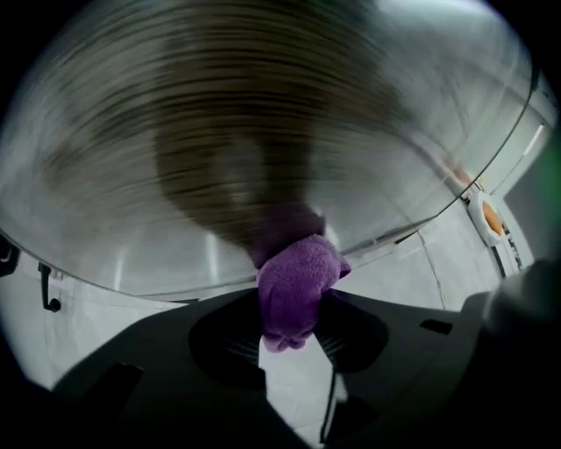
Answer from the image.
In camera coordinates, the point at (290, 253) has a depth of 8.8 cm.
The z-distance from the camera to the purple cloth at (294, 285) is 7.5 cm.
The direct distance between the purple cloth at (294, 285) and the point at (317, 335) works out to 5.2 cm.
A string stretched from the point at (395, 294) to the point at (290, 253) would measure 55.9 cm.
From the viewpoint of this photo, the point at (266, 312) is 7.9 cm away.
